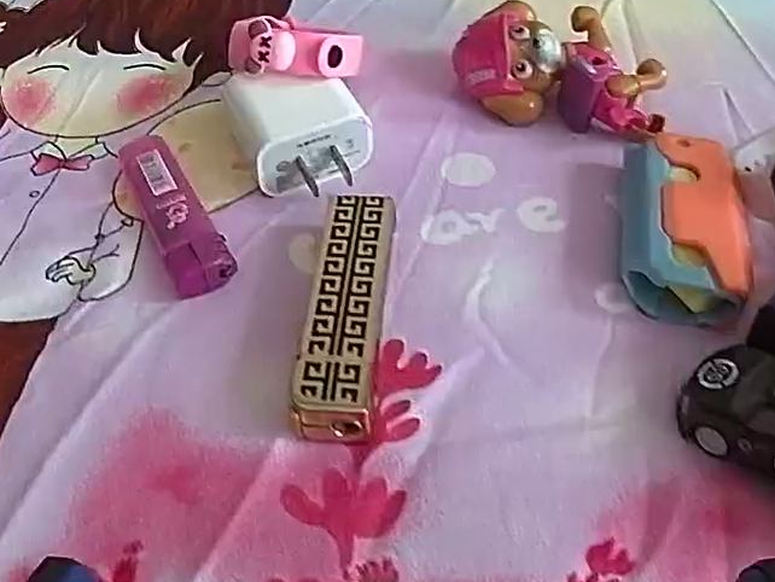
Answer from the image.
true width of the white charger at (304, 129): 0.047 meters
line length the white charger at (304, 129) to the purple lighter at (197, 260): 0.057 meters
